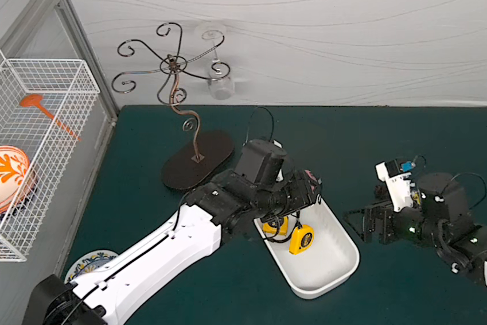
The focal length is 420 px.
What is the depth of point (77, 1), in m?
0.987
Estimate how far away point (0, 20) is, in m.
0.804
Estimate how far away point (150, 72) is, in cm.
84.2
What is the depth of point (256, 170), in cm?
61.1
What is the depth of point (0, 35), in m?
0.803
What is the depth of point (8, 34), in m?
0.811
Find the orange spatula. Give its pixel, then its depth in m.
(30, 100), 0.794 m
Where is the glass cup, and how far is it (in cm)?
(221, 85), 102.7 cm
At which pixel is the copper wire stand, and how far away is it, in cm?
(213, 149), 108.8 cm
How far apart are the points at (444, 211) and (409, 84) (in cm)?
63.9
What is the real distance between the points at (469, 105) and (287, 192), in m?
0.794
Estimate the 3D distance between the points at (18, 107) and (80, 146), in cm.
17.0
